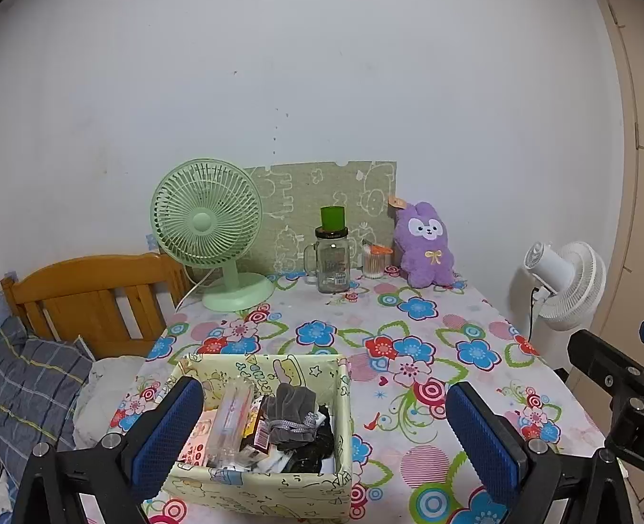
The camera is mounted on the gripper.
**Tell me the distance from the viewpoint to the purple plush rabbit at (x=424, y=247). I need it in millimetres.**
654 millimetres

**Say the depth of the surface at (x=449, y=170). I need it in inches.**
28.2 inches

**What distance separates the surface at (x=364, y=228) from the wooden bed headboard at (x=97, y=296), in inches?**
33.1 inches

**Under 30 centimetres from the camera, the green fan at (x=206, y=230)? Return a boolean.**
False

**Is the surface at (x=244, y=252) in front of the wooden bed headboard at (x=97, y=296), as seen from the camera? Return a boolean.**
True

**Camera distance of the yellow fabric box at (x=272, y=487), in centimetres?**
17.1 centimetres

